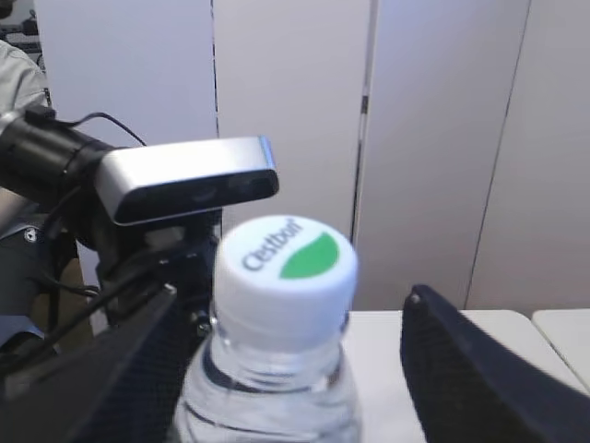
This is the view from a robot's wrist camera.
[INFO] greater camera distance (point column 10, row 411, point column 441, row 280): Point column 441, row 280
[INFO] range to point column 576, row 82: 124 cm
[INFO] distance between point column 575, row 251 and point column 441, row 280: 42 cm
